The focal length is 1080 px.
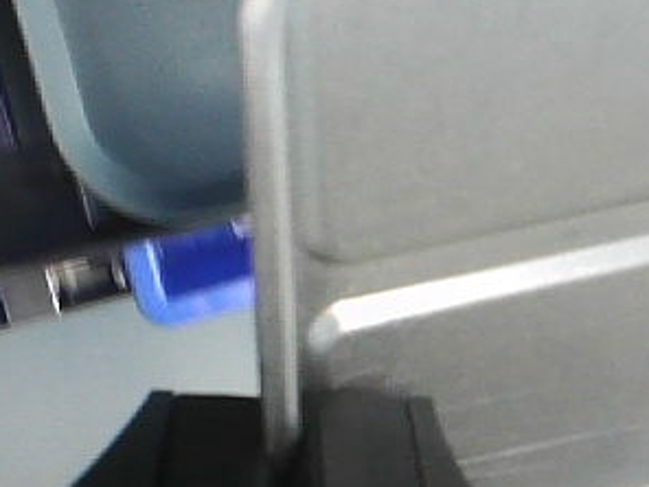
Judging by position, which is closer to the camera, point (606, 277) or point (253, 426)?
point (253, 426)

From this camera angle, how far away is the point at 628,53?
136 mm

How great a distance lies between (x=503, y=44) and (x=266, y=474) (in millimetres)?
59

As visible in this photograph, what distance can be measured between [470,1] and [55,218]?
0.18m

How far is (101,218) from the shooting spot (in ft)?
0.93

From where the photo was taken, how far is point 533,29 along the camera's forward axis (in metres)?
0.13

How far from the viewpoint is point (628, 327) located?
155 mm

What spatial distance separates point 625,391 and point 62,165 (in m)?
0.17

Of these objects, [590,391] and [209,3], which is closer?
[590,391]

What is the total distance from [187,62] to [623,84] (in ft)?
0.54

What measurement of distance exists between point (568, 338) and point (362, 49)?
0.175 feet

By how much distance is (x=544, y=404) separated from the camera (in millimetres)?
155

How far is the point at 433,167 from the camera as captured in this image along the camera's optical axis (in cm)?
13.5

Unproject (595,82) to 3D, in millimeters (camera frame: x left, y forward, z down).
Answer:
(-33, 137, -20)

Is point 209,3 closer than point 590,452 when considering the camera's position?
No

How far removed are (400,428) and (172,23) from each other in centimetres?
19.5

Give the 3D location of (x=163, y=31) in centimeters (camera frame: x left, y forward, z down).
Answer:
(4.2, 28.1, -5.5)

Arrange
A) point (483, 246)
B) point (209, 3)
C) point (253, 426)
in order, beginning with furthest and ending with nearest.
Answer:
point (209, 3), point (483, 246), point (253, 426)

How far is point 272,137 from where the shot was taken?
0.11 meters

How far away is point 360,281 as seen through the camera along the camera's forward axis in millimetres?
137

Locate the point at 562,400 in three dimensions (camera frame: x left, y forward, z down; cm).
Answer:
(-3.3, 15.6, 2.2)

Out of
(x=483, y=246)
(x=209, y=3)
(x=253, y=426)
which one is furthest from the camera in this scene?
(x=209, y=3)

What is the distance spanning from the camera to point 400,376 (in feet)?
0.46
